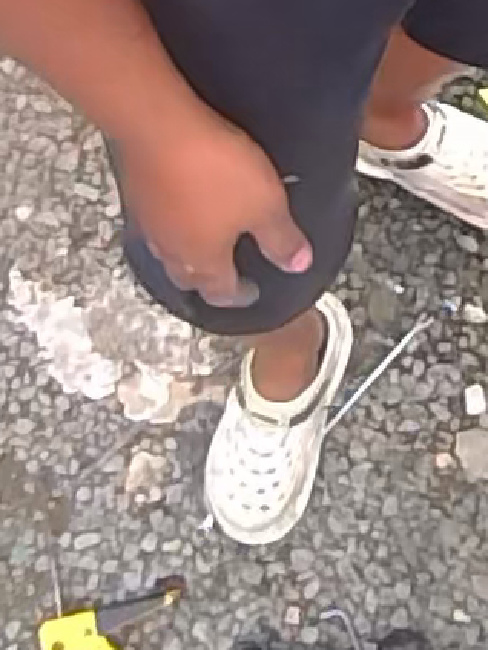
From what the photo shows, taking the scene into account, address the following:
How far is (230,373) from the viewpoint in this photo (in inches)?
51.61

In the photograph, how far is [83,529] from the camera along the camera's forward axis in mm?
1296

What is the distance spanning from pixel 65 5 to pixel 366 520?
922 mm

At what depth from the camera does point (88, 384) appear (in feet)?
4.350

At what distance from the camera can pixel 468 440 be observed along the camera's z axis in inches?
49.42

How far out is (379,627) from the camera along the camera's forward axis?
123.7cm

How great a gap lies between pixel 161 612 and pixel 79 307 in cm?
39.2

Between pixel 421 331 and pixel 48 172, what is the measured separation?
539mm

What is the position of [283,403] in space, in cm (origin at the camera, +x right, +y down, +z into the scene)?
(4.6, 8.9, 117.6)

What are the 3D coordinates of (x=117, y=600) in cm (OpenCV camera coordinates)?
(-14.8, 32.7, 127.2)

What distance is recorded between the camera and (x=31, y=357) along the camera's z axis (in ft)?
4.388

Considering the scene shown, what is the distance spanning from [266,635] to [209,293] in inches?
28.62

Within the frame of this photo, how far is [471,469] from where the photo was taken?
49.24 inches

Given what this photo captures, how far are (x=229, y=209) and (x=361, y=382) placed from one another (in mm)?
747

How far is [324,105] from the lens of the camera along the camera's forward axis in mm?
636

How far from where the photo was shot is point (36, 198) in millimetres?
1375

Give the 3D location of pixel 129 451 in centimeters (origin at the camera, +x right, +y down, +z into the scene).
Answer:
(-13.9, 15.5, 130.7)

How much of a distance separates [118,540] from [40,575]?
10.2cm
